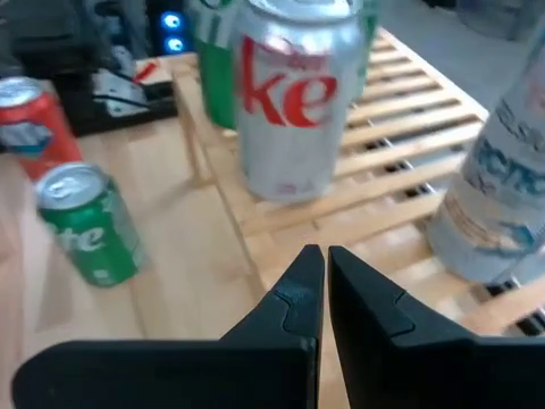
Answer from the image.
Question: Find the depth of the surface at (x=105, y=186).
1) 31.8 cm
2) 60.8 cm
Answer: 1)

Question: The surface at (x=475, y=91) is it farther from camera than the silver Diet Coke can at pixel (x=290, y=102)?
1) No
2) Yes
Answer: 2)

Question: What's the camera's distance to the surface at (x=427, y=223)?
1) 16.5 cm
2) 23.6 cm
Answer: 2)

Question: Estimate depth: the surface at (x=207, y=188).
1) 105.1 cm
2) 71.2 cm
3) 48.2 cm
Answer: 3)

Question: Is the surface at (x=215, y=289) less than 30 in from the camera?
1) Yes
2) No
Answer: 1)

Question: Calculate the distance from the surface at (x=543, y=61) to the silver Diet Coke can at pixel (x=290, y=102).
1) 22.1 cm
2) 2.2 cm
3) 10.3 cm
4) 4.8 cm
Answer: 3)

